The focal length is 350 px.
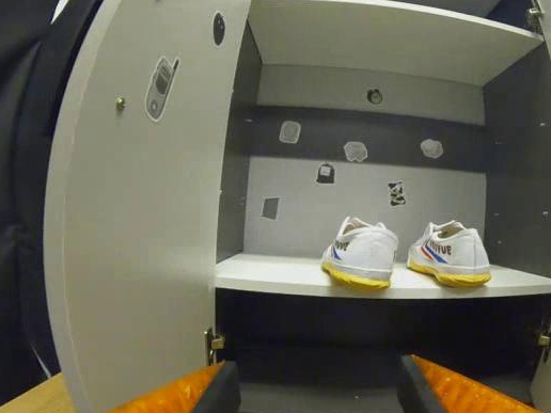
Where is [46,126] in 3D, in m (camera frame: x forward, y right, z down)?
(0.832, -0.696, -0.269)

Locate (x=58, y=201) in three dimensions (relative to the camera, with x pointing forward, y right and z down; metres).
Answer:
(0.140, -0.104, -0.003)

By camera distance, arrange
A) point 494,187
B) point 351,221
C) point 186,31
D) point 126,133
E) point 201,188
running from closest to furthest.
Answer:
1. point 126,133
2. point 186,31
3. point 201,188
4. point 351,221
5. point 494,187

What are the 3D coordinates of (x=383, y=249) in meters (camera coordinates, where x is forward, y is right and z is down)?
(0.345, 0.114, 0.052)

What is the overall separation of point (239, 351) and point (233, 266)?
0.199 meters

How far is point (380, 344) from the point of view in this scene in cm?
60.2

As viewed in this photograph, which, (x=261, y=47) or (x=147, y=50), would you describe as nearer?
(x=147, y=50)

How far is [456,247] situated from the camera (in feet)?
1.144

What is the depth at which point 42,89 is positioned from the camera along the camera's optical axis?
80.5cm

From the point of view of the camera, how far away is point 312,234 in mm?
677

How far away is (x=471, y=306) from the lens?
22.91 inches

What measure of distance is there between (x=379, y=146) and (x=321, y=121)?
13.1 centimetres

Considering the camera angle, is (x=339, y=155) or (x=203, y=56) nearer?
(x=203, y=56)

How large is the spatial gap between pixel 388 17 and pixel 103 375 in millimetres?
598

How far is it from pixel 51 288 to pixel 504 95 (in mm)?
737

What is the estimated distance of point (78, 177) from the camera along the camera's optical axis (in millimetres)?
148

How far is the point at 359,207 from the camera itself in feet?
2.179

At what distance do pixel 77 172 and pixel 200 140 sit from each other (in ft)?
0.605

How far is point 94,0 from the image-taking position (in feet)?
2.798

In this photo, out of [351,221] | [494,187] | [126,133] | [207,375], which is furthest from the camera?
[494,187]

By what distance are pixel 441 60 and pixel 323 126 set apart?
0.286 meters

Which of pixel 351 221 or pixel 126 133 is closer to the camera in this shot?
pixel 126 133

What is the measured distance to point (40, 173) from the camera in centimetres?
82.2
